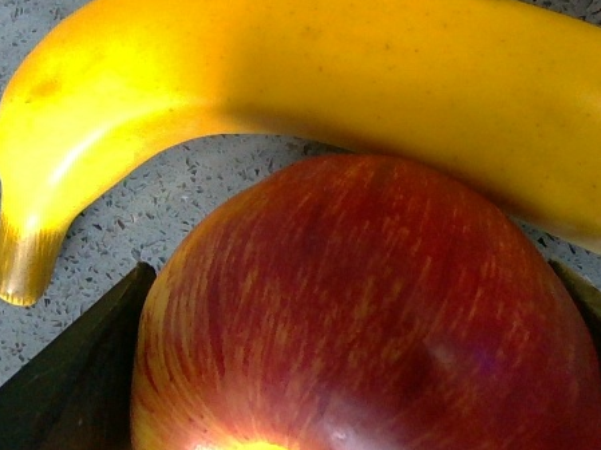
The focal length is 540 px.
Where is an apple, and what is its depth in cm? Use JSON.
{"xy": [371, 336], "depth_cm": 6.2}
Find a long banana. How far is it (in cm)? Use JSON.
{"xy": [404, 95], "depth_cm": 10.1}
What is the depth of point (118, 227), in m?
0.162
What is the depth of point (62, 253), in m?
0.170
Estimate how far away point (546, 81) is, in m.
0.095
